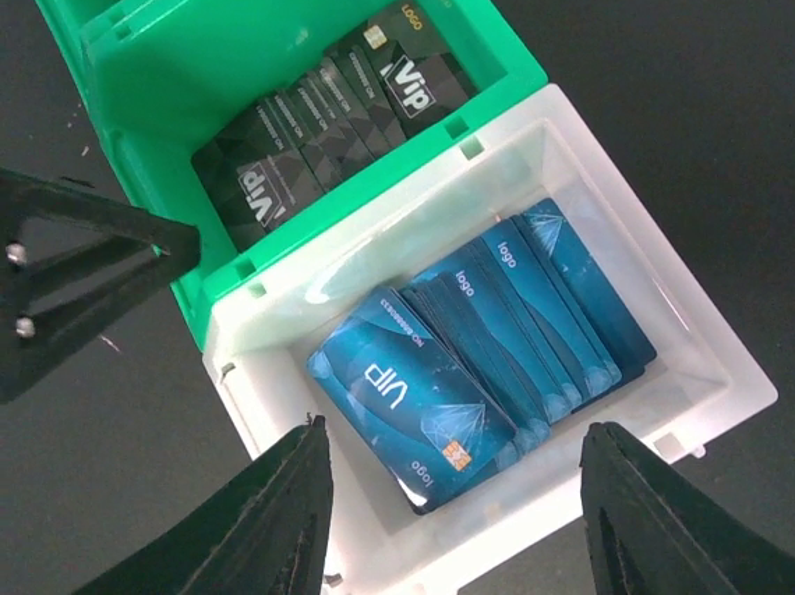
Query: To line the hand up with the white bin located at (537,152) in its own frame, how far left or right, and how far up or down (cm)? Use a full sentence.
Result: In the gripper frame, pointing the fingers straight at the white bin located at (537,152) calls for a shift of 3.0 cm right and 2.1 cm up.
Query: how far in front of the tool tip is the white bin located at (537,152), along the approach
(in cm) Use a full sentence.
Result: The fingertips would come level with the white bin located at (537,152) after a forward move of 12.5 cm.
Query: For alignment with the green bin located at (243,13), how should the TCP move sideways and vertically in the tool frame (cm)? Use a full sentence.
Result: The planar move that aligns the end effector with the green bin located at (243,13) is 9.4 cm left and 6.6 cm up.
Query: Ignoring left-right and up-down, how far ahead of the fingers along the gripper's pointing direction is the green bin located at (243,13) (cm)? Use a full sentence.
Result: Counting only the direction the gripper points, the green bin located at (243,13) is ahead of the jaw tips by 19.1 cm.
